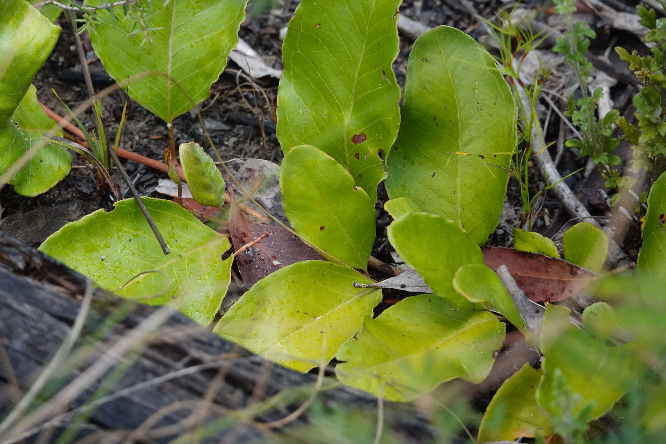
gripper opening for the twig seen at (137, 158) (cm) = 0.4
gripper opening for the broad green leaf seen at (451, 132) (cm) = 5.2
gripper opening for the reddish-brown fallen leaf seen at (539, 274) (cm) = 1.9
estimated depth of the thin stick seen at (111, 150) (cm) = 33.2
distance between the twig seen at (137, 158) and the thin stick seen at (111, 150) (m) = 0.051
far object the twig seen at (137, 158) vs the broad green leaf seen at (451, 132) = twig
